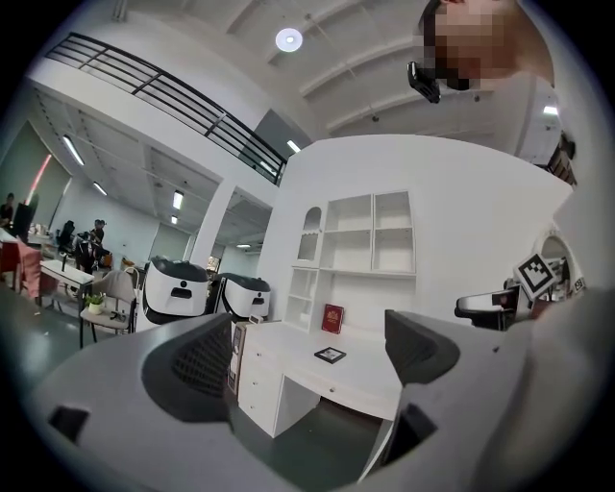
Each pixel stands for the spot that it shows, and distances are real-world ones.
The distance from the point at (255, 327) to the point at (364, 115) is 5.3m.
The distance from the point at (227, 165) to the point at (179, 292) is 1.9m.
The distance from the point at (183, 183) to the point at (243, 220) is 1.6m.
